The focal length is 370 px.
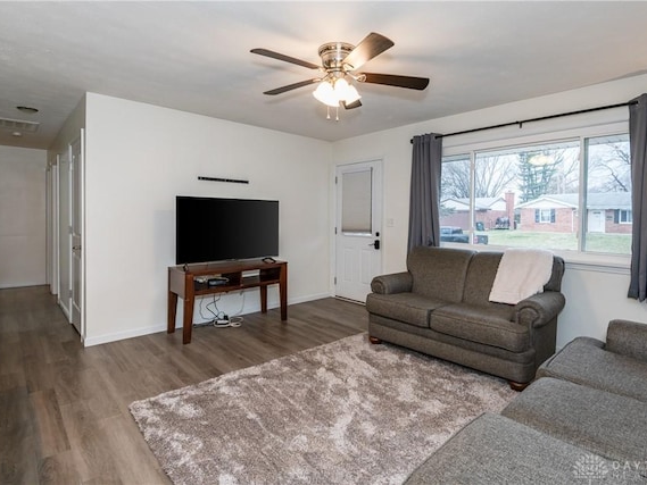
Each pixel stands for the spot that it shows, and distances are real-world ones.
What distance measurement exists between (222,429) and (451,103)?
3574mm

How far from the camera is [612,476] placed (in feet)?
3.66

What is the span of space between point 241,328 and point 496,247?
2962mm

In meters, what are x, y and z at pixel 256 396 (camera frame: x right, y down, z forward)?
(-0.47, 1.08, 2.63)

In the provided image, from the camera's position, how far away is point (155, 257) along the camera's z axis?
13.5 ft

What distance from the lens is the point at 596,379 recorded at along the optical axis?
6.02 ft

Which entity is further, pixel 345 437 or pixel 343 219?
pixel 343 219

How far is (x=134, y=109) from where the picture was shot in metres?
3.86

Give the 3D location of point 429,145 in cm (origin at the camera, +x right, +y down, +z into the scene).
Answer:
(125, -114, 434)

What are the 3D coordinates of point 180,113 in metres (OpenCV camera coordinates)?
(-1.58, -1.43, 4.17)

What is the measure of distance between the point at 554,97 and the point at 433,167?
133cm

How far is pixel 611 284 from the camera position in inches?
125

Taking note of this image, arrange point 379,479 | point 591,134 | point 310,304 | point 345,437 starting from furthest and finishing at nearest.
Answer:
point 310,304, point 591,134, point 345,437, point 379,479

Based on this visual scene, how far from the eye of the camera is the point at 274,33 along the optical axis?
2.40m

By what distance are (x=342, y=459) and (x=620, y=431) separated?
4.12 ft

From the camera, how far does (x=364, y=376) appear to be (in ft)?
9.69

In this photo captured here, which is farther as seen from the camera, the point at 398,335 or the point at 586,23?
the point at 398,335

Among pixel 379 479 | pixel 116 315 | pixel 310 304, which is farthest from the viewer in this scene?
pixel 310 304

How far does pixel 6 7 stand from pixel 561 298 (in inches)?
169

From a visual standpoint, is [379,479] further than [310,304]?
No

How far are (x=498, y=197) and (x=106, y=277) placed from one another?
4167 millimetres

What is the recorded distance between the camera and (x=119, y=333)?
389 cm

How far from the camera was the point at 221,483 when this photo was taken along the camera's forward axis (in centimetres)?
180
